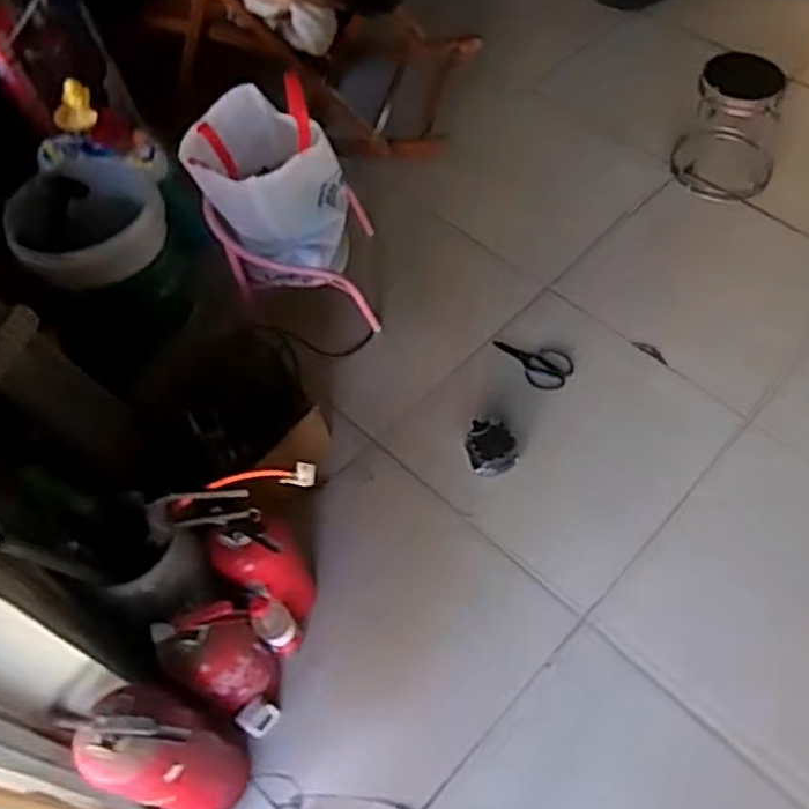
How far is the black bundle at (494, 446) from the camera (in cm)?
172.4
